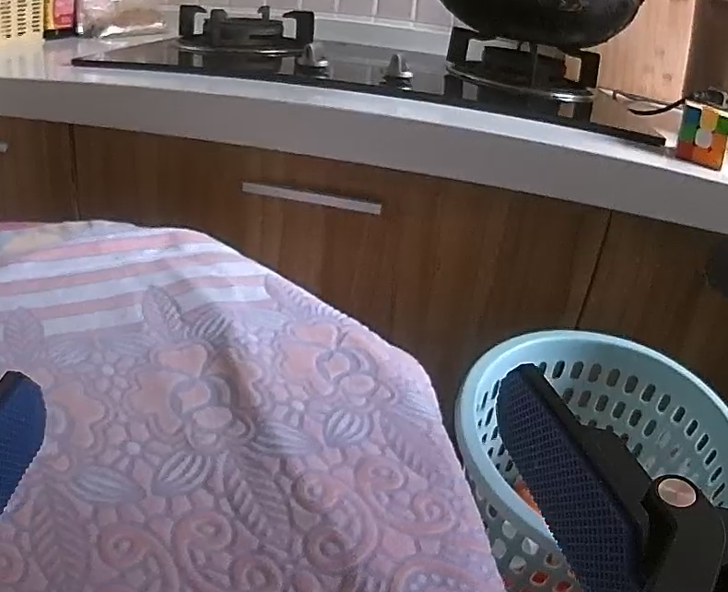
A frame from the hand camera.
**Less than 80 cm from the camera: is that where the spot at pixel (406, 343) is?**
yep

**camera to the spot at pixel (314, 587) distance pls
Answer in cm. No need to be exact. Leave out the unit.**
23

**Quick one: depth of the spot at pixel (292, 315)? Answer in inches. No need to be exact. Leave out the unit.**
16

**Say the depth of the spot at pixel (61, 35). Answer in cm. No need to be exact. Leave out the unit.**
86

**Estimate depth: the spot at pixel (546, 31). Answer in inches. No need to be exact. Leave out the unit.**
24

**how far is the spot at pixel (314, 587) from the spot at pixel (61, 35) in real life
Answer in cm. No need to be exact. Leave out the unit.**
104

